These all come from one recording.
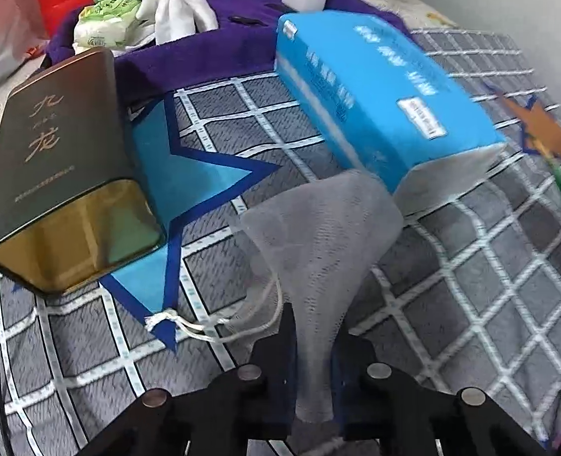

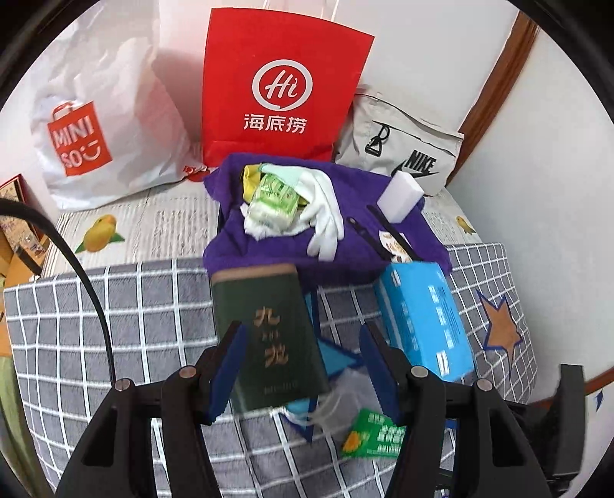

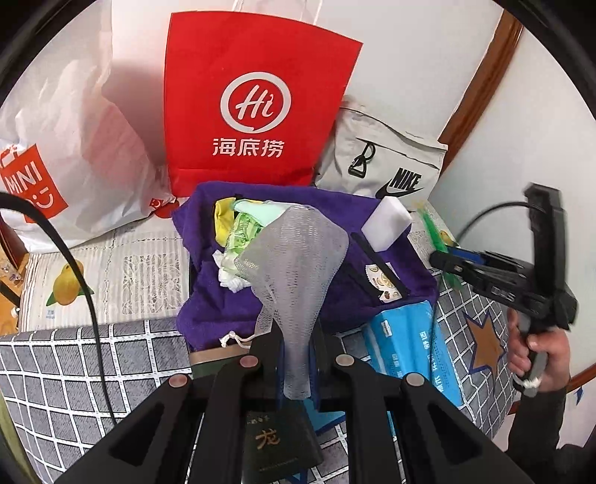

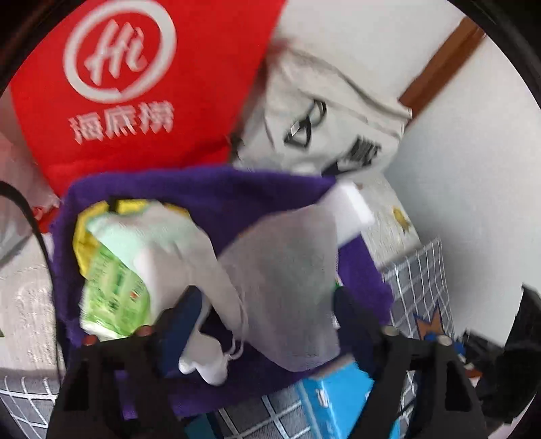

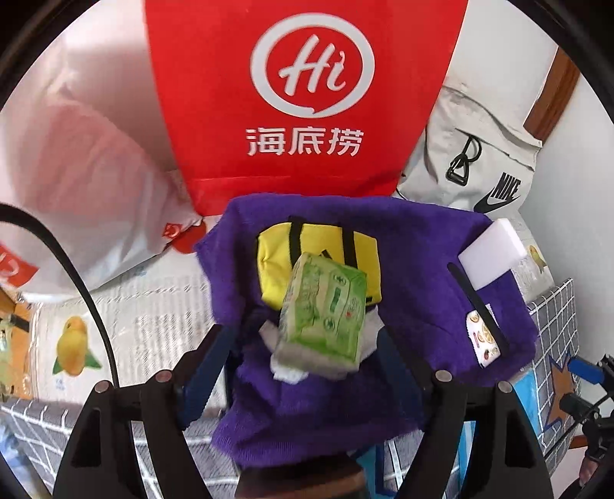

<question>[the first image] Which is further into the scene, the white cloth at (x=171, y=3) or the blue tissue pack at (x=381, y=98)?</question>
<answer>The white cloth.</answer>
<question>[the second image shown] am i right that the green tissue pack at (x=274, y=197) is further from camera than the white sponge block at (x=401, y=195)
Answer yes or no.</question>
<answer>No.</answer>
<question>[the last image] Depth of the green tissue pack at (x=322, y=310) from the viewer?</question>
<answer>Roughly 14.2 centimetres.</answer>
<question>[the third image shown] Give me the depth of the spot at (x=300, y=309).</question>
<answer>Roughly 10.2 centimetres.</answer>
